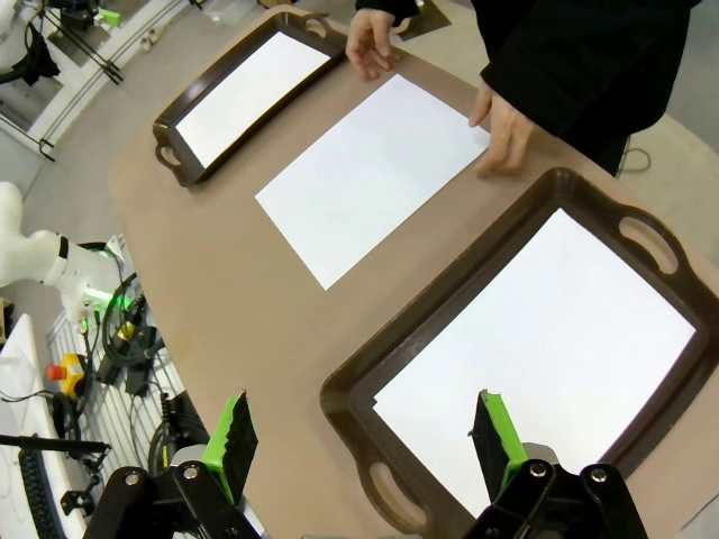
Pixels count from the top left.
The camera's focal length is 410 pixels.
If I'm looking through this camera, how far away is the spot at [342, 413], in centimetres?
42.3 centimetres
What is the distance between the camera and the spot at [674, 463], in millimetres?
291 millimetres
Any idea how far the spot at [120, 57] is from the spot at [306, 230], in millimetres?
4147 millimetres
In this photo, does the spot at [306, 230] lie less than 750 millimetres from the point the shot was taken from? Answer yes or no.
yes
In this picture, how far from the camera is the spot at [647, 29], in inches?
11.7 inches
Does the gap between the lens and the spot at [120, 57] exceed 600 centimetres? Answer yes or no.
no
